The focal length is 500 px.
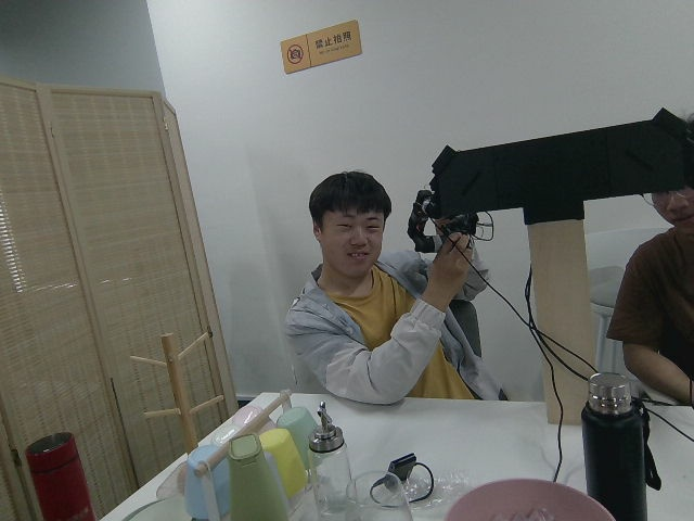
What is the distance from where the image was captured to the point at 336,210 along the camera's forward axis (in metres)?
1.164

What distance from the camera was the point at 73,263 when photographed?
1.487 metres

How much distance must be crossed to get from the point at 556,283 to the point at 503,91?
1.417 m

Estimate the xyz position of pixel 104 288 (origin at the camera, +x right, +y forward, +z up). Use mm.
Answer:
(-763, 1582, -78)

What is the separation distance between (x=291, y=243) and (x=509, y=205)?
69.43 inches

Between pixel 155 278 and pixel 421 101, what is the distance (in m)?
1.333

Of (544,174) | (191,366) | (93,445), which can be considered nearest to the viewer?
(544,174)

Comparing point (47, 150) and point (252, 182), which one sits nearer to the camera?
point (47, 150)

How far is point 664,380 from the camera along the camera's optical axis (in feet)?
4.017

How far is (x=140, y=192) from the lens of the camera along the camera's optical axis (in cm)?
170.5

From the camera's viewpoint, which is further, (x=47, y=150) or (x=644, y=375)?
(x=47, y=150)

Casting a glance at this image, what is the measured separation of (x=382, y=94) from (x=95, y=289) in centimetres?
144.3

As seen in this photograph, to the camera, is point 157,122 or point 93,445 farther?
point 157,122

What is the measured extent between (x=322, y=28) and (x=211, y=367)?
157.5 cm

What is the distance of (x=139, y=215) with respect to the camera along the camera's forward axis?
169.8 cm

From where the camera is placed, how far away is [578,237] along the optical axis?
2.904 ft

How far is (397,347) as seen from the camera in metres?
1.121

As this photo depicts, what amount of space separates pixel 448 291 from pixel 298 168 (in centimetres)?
147.6

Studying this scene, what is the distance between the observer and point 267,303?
2.707 meters

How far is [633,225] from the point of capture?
201.0 centimetres

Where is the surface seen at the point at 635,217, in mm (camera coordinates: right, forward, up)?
(1147, 2003, 182)

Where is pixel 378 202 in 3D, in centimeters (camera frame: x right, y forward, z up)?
(7.3, 118.4, 14.3)

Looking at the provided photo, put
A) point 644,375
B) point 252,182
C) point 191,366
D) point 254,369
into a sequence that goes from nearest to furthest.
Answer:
point 644,375, point 191,366, point 252,182, point 254,369
